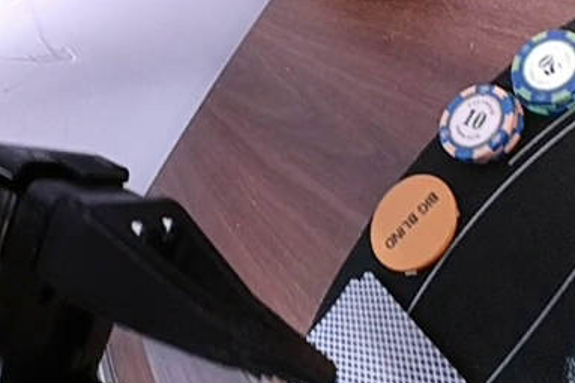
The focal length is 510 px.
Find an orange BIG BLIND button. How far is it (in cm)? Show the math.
Pixel: (416, 217)
Opposite edges: (379, 259), (449, 189)
Span in pixels = √((449 - 379)² + (259 - 189)²) = 99 px
Actual span ≈ 4.8 cm
Distance = focal length × actual span / span in pixels = 510 × 4.8 / 99 = 24.7 cm
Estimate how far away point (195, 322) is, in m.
0.114
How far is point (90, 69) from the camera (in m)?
0.491
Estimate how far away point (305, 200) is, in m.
0.314
